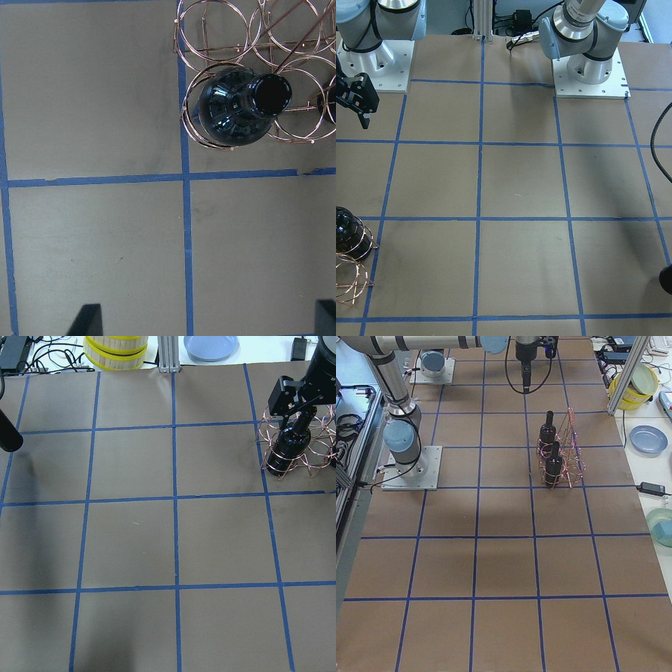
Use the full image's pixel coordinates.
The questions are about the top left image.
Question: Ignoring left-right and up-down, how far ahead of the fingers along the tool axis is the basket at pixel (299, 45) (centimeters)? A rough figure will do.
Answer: 32 centimeters

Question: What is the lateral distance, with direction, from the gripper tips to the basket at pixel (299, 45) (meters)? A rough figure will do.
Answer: 0.15 meters to the right

